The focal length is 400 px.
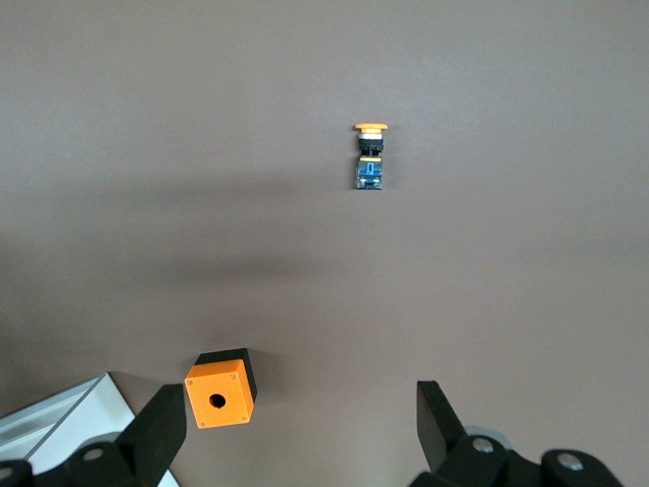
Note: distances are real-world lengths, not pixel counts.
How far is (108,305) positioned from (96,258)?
2.72 inches

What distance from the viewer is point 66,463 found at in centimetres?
10.1

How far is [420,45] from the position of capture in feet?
1.52

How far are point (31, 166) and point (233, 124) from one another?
26.9 cm

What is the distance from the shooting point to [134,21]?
46.1cm

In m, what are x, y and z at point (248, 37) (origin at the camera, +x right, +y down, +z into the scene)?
(-0.089, -0.243, 0.463)

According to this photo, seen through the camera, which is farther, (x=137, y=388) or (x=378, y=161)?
(x=137, y=388)

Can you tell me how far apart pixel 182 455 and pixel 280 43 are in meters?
0.61

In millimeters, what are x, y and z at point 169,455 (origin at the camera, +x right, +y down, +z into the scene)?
(-53, 73, 134)

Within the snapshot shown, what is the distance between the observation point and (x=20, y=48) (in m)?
0.47

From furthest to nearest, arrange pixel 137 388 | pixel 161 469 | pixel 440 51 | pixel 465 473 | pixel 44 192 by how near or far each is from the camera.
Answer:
1. pixel 137 388
2. pixel 44 192
3. pixel 440 51
4. pixel 161 469
5. pixel 465 473

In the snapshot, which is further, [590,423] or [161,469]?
[590,423]

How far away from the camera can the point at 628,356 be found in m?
0.56

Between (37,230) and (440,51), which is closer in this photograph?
(440,51)

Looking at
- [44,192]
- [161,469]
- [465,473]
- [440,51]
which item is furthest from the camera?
[44,192]

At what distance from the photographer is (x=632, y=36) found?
456mm

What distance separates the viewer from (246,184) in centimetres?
50.7

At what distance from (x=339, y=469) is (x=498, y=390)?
0.28 m

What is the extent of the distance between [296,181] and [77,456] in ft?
1.40

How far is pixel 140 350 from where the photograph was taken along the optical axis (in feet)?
1.86

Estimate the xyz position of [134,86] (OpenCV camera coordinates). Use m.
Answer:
(-0.231, -0.191, 0.479)

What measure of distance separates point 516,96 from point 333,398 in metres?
0.48

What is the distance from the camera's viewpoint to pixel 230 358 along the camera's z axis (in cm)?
54.7
